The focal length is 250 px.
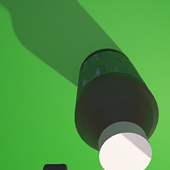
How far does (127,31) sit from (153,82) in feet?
0.219

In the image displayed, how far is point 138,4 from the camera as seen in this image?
256 millimetres

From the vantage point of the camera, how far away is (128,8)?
25.8cm

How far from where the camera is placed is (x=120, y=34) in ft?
0.874

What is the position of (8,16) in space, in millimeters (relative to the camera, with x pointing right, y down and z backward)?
(-77, -70, -263)

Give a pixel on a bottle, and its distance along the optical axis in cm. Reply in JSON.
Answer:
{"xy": [115, 112], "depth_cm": 15.3}

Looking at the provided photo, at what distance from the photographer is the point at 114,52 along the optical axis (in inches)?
10.02

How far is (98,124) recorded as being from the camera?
0.511 ft

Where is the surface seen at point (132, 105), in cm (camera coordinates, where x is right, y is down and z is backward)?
(3.1, 1.3, -15.7)

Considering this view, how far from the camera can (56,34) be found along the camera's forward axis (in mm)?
268

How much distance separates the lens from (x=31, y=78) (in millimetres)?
284

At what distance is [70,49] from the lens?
272mm
